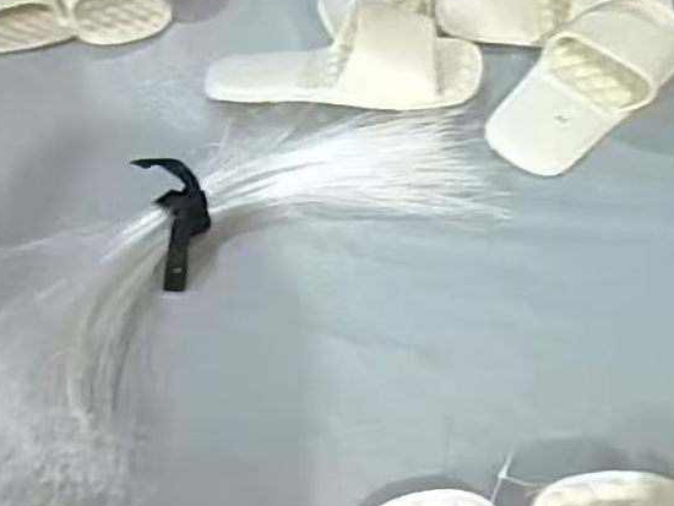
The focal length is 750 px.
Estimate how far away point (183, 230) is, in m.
0.518
